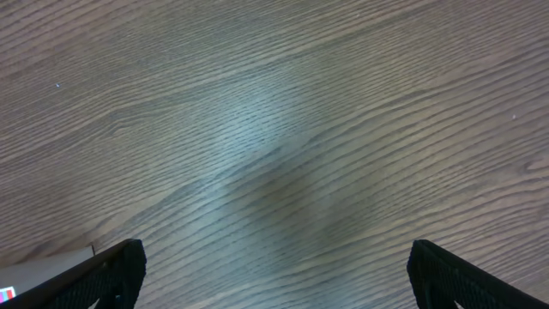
The camera is separated from the surface at (320, 75) by 296 millimetres.
The camera is separated from the surface at (87, 129) by 292 millimetres.
The distance from the surface at (87, 129) to the surface at (365, 169) is 299 millimetres.
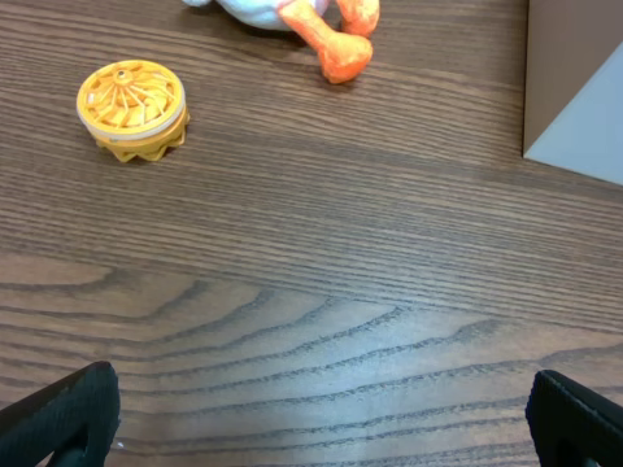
The camera is separated from the surface at (462, 315) by 200 millimetres.
The camera is separated from the surface at (53, 87) by 240 millimetres.
The distance from the surface at (597, 292) to the surface at (53, 87) is 315 millimetres.
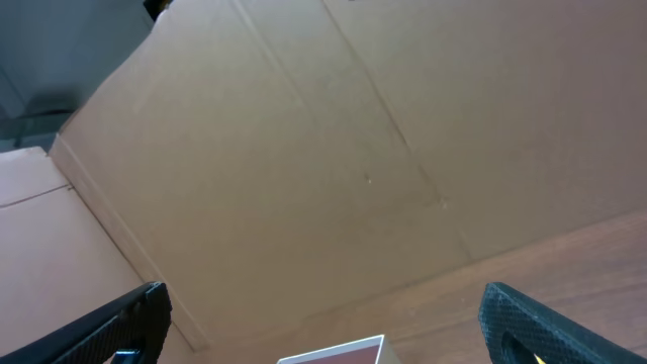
The camera is separated from the surface at (601, 137) by 494 millimetres.
The camera is separated from the surface at (530, 82) by 502 millimetres.
The distance from the surface at (573, 211) to the surface at (615, 341) is 251 millimetres.
